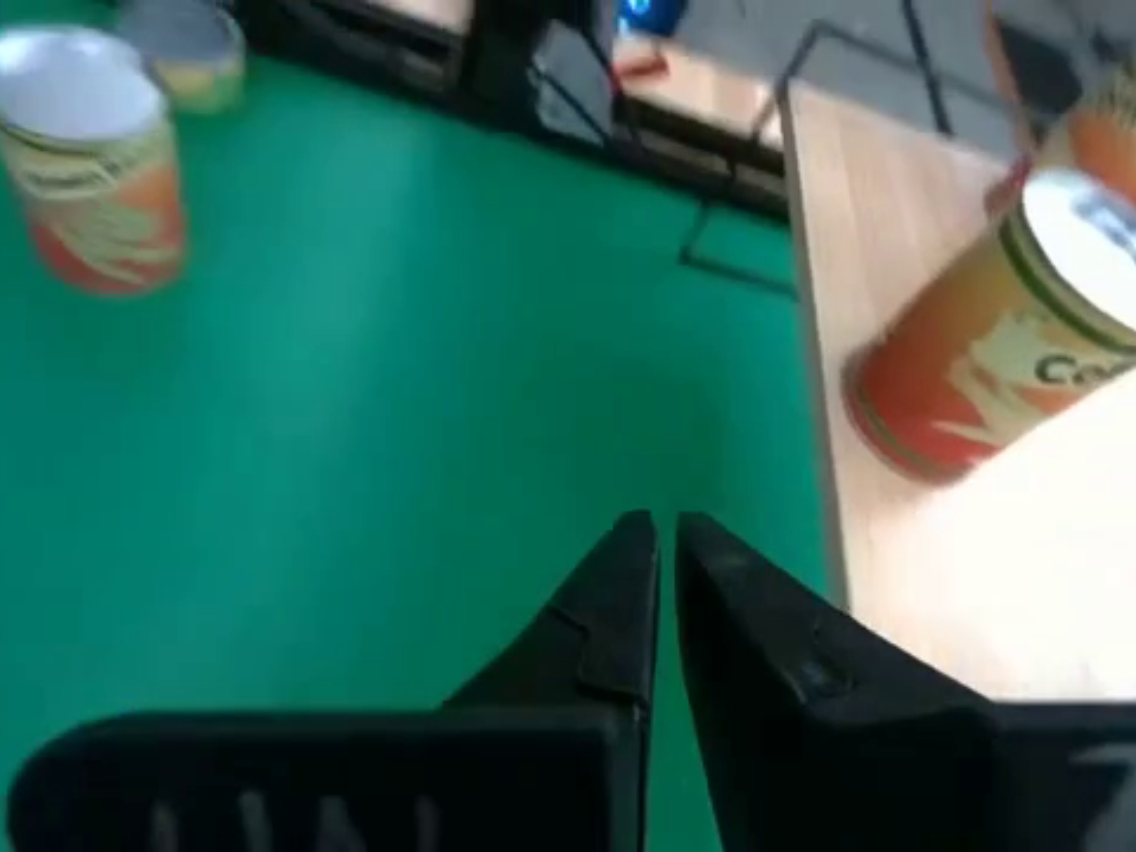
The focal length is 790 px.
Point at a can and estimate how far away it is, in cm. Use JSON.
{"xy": [1068, 294], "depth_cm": 23.1}
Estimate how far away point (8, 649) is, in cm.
29.3
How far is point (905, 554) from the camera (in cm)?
28.0
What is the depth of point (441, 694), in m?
0.34
